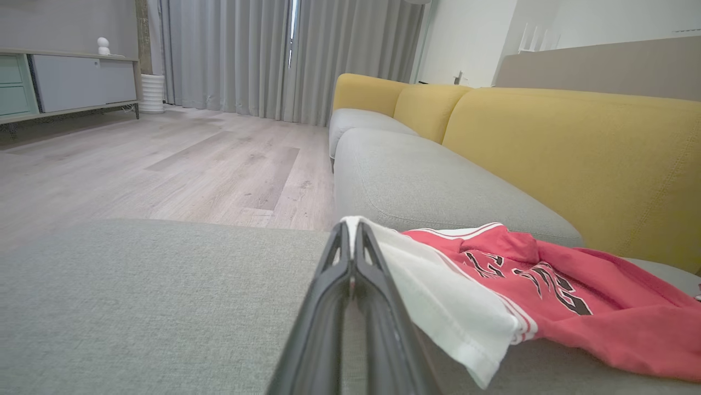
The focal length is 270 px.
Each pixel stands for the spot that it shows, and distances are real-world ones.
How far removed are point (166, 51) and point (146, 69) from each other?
2.343 ft

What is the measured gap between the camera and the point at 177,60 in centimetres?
302.4

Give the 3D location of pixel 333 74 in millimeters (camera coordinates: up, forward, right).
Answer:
(1633, 3235, -205)

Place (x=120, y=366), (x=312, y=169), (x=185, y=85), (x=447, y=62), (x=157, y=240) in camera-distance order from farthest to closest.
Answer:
(x=185, y=85), (x=447, y=62), (x=312, y=169), (x=157, y=240), (x=120, y=366)

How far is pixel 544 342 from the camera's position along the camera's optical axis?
0.223 meters

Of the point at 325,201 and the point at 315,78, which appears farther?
the point at 315,78

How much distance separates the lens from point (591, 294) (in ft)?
0.961

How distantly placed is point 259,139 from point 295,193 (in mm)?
1181

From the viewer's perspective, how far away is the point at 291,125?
10.326ft

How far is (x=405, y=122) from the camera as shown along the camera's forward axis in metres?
2.211

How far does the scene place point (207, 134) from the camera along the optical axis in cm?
219.4

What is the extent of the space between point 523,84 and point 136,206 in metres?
1.896

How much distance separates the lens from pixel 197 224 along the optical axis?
0.362 meters

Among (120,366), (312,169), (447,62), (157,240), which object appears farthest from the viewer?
(447,62)

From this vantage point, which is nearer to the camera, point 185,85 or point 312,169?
point 312,169

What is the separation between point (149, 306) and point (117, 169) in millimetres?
1519

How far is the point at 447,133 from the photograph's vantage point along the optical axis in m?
1.521

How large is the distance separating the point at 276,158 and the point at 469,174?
1405 mm

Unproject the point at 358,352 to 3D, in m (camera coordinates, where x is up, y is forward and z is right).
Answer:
(-0.103, 0.190, 0.006)

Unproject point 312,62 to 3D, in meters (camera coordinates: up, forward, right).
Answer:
(1.747, 3.169, -0.449)

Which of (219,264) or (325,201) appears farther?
(325,201)

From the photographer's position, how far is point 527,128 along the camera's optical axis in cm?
91.6

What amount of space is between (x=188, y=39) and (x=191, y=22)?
7.38 inches
